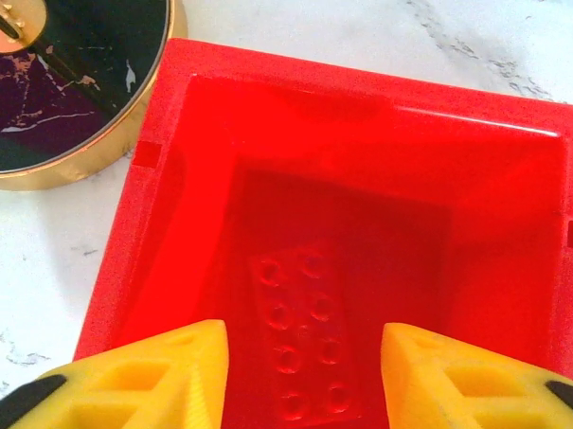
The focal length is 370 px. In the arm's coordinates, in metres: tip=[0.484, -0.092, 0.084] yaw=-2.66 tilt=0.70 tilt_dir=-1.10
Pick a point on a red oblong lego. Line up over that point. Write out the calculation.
Red oblong lego: at (298, 284)
Spot straight below the gripper: (305, 322)
Error right in the picture ≈ -0.004 m
Error up in the picture ≈ 0.017 m
Picture right, in the arm's axes = (cos(yaw), sin(yaw)) = (cos(-2.66), sin(-2.66)) = (-0.886, -0.463)
Picture up, in the arm's axes = (-sin(yaw), cos(yaw)) = (0.463, -0.886)
Move = error right · picture right + error up · picture up = -0.004 · (-0.886, -0.463) + 0.017 · (0.463, -0.886) = (0.011, -0.013) m
Goal = tip + move = (0.484, -0.092) + (0.011, -0.013) = (0.495, -0.105) m
Length of the move = √(0.011² + (-0.013)²) = 0.017 m
Lined up before moving (within 0.02 m)? 0.017 < 0.02, so yes
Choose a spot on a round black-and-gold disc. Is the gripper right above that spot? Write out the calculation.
Round black-and-gold disc: at (66, 77)
Spot straight below the gripper: (305, 322)
Error right in the picture ≈ -0.109 m
Error up in the picture ≈ 0.108 m
Picture right, in the arm's axes = (cos(yaw), sin(yaw)) = (cos(-2.66), sin(-2.66)) = (-0.886, -0.463)
Picture up, in the arm's axes = (-sin(yaw), cos(yaw)) = (0.463, -0.886)
Move = error right · picture right + error up · picture up = -0.109 · (-0.886, -0.463) + 0.108 · (0.463, -0.886) = (0.147, -0.045) m
Goal = tip + move = (0.484, -0.092) + (0.147, -0.045) = (0.631, -0.137) m
Length of the move = √(0.147² + (-0.045)²) = 0.154 m
Lined up (within 0.02 m)? 0.154 ≥ 0.02, so no
